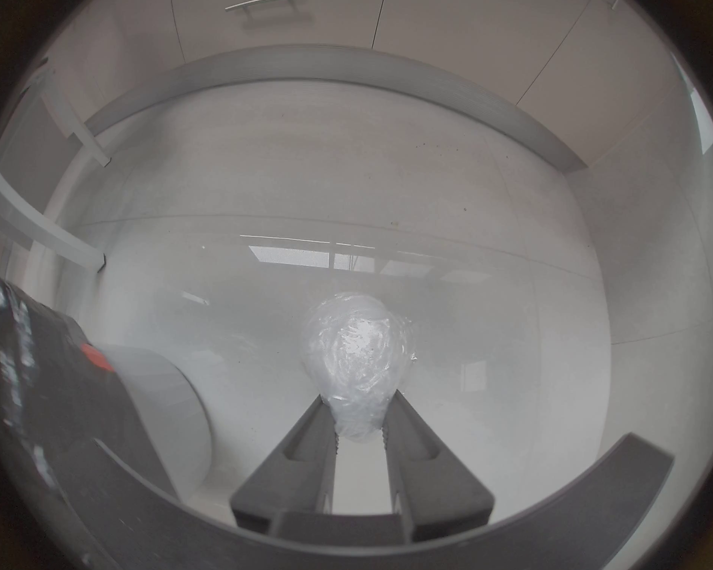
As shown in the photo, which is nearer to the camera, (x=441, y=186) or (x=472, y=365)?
(x=472, y=365)

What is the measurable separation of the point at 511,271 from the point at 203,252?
45.0 cm

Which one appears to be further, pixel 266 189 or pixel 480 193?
pixel 480 193

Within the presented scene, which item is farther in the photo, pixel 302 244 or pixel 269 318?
pixel 302 244

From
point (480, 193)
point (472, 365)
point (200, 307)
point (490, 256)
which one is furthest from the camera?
point (480, 193)

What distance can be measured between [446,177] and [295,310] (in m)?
0.325

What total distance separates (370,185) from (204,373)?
0.323 m

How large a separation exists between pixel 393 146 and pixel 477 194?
0.174m

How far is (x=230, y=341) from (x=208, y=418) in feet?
0.316

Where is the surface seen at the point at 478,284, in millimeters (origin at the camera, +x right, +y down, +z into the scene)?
(172, -1, 248)

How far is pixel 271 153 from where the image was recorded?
25.8 centimetres

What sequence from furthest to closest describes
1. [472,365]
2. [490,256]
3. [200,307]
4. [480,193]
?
[480,193], [490,256], [472,365], [200,307]

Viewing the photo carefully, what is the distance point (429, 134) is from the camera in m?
0.333

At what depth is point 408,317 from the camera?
0.724ft

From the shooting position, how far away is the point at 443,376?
0.207 meters

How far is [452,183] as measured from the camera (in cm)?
29.6

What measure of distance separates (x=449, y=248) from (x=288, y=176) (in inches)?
9.88

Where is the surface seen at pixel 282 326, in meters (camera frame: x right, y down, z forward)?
(-0.079, 0.044, 0.198)

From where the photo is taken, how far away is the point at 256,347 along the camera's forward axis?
188mm

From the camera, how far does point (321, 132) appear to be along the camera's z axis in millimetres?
286

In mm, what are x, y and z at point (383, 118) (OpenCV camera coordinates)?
(56, -344, 326)

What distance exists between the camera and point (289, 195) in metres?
0.241

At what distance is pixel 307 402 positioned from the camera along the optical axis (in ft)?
0.592
